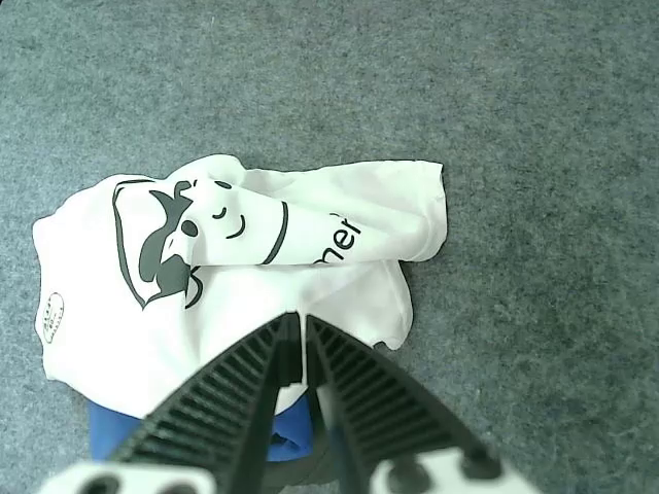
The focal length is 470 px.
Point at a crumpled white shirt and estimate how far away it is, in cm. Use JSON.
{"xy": [206, 268], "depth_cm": 25.6}
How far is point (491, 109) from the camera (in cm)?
32.3
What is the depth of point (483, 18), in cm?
33.7
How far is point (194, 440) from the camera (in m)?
0.084
